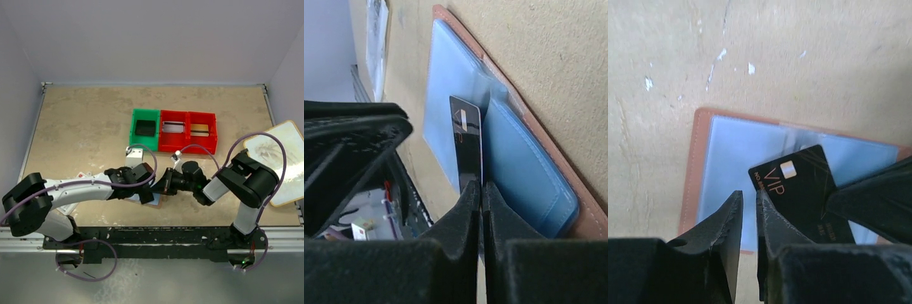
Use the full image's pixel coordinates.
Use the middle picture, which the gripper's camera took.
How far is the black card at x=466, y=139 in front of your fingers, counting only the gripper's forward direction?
I'd say 2.6 cm.

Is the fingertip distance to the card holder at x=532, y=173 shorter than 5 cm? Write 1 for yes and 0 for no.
1

